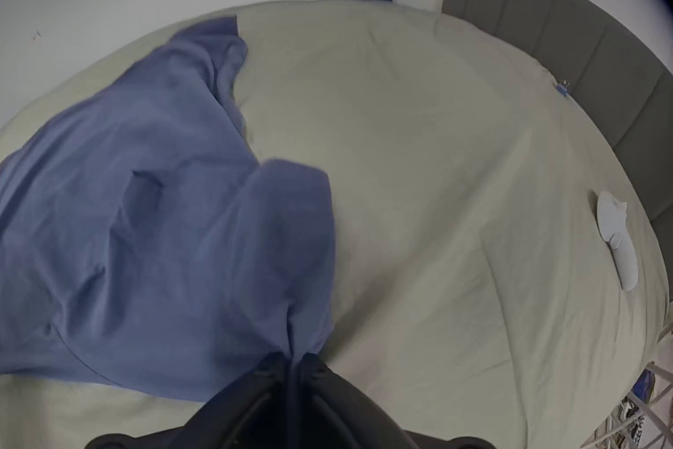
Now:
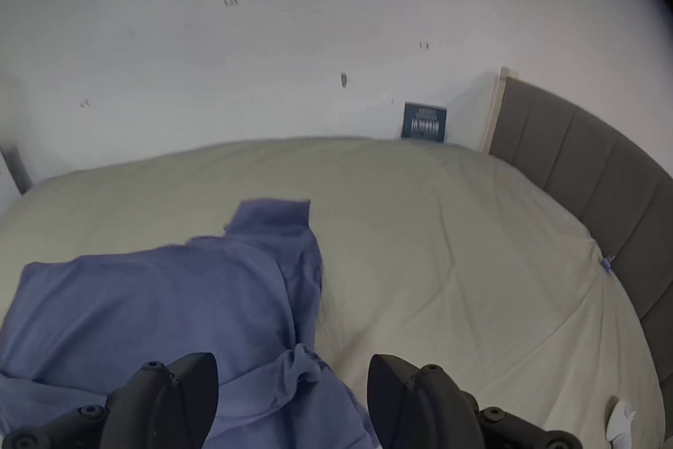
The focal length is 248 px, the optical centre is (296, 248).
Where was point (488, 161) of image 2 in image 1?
[436, 14]
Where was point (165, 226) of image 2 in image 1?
[117, 77]
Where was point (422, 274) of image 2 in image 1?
[344, 49]
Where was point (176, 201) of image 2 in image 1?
[127, 63]
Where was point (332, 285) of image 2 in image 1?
[256, 59]
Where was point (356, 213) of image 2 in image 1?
[286, 29]
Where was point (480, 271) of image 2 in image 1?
[407, 52]
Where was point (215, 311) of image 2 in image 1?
[152, 90]
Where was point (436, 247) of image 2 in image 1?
[361, 39]
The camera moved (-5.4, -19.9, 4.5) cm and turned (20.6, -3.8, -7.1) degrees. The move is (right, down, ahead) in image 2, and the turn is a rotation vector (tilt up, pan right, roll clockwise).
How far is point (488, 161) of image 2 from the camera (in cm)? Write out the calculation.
Match in image 1: (436, 14)
Lens distortion: too large to triangulate
Depth ≈ 60.5 cm
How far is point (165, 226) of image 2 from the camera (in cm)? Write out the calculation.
Match in image 1: (117, 77)
Lens distortion: too large to triangulate
Depth ≈ 41.9 cm
